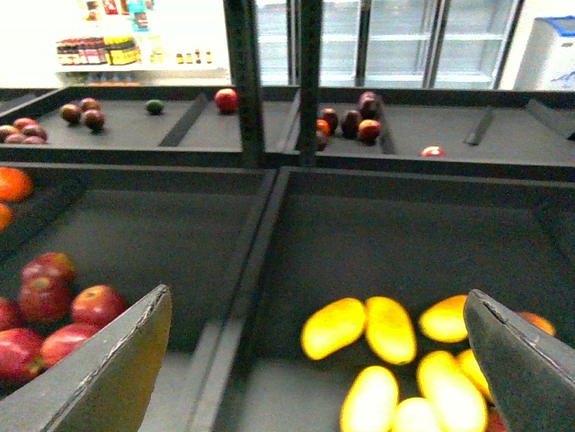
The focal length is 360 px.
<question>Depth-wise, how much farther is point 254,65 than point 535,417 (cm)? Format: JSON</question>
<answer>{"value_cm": 68.5}</answer>
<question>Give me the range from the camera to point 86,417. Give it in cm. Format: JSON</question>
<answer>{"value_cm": 6.5}</answer>
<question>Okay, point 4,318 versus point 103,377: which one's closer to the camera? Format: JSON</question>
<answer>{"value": "point 103,377"}</answer>
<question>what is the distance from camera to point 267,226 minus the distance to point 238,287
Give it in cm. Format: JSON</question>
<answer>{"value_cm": 14.4}</answer>
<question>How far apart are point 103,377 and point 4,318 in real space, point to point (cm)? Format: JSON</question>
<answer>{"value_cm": 62.6}</answer>
